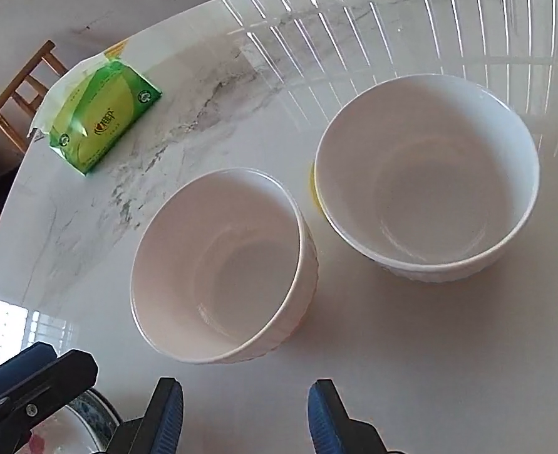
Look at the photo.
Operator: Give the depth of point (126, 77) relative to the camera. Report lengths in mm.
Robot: Roughly 377 millimeters.
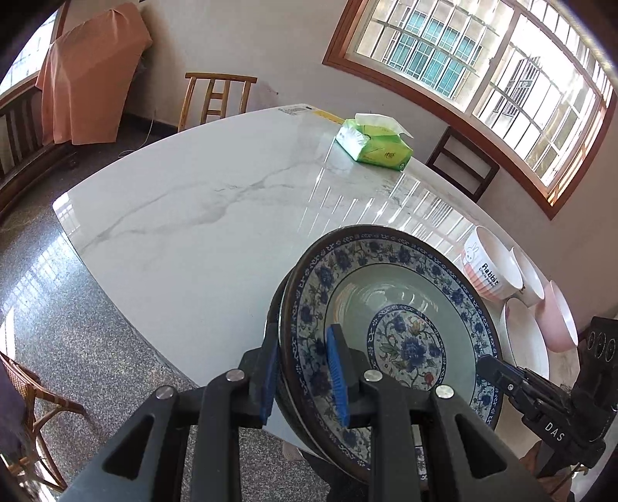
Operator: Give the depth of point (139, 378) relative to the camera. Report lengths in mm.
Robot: Roughly 614 millimeters.
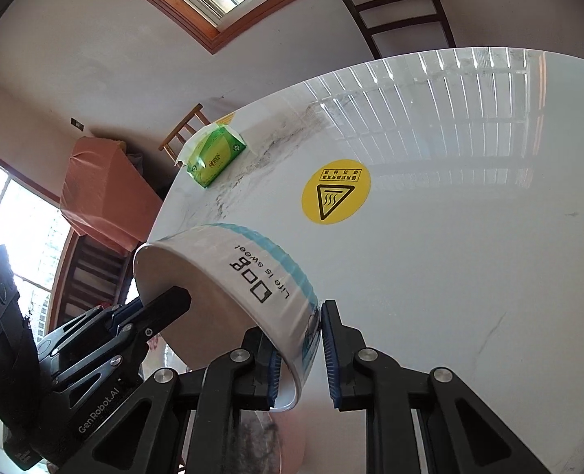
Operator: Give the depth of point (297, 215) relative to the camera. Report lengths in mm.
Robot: Roughly 330 millimeters.
